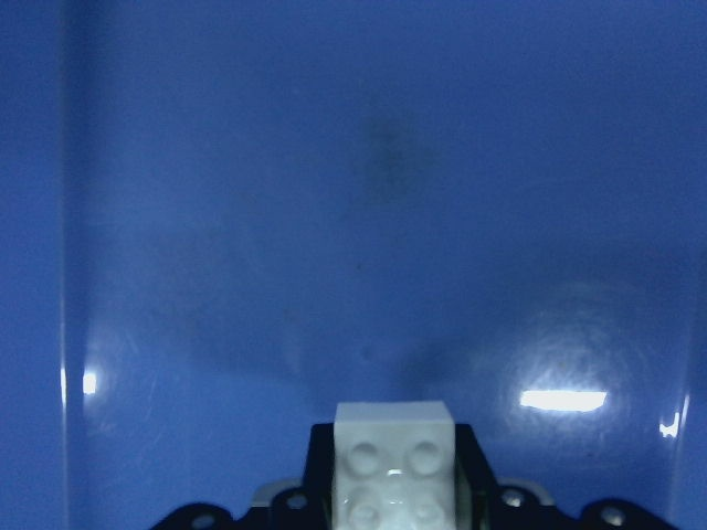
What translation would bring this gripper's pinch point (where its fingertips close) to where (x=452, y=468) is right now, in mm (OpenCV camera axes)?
(13, -4, -26)

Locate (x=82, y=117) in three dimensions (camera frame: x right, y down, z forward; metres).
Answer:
(-0.090, -0.048, 0.166)

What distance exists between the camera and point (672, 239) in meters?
0.16

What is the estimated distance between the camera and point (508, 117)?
0.526 ft

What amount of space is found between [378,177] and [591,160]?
6.7 centimetres

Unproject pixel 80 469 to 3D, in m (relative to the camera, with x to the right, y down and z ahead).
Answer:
(-0.099, 0.073, 0.182)

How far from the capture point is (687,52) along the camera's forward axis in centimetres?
15.6

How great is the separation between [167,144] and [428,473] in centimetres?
12.8

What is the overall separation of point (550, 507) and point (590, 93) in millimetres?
120

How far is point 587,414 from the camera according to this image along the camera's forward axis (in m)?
0.17

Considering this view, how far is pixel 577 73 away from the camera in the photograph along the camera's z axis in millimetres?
158

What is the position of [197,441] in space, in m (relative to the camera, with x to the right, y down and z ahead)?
(-0.056, 0.062, 0.178)

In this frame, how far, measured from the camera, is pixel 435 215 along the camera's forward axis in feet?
0.54

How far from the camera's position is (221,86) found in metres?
0.16

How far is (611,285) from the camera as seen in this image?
16.5cm

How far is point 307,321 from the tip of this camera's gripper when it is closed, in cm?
5.0

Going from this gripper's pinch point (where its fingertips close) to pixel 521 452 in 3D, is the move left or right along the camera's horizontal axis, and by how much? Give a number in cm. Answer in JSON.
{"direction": "right", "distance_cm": 4.4}

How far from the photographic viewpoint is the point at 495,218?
164mm

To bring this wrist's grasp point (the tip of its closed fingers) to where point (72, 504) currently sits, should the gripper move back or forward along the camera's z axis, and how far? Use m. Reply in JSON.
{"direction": "forward", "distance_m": 0.023}

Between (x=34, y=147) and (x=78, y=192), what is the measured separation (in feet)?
0.07

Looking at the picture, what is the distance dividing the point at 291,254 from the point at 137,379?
0.228 feet
